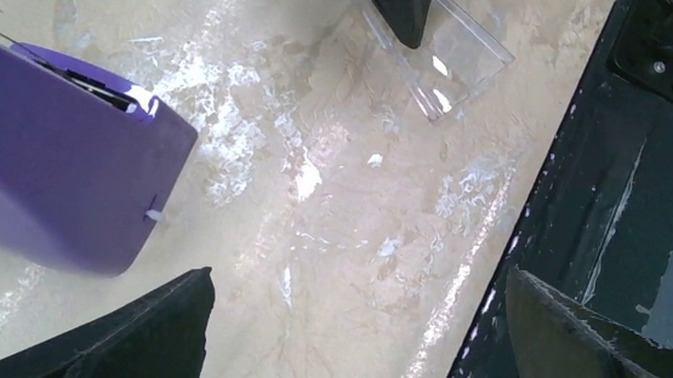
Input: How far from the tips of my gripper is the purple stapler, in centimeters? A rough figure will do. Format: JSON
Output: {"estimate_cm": 13}
